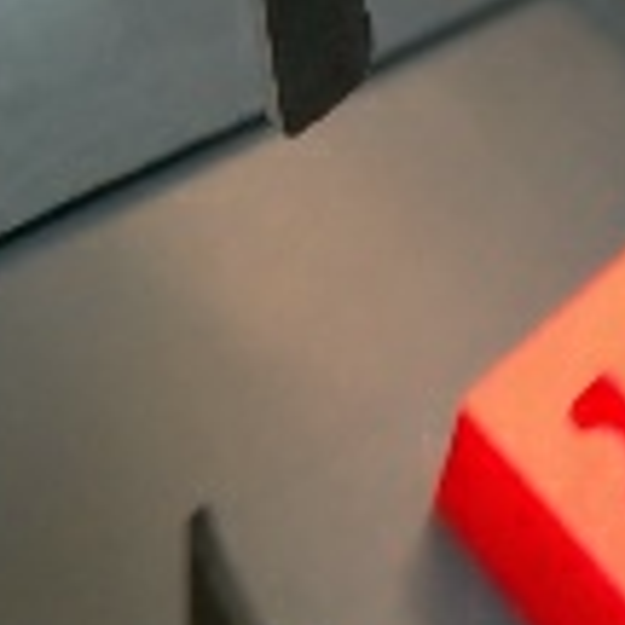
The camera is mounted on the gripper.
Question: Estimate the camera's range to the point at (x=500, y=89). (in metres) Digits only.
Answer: 0.508

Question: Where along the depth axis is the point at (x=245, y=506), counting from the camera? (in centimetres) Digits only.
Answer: 34.7

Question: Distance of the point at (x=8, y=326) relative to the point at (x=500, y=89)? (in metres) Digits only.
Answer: 0.276

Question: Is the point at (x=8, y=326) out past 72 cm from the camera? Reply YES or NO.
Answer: NO.

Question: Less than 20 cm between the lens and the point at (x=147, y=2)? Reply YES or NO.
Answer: NO.

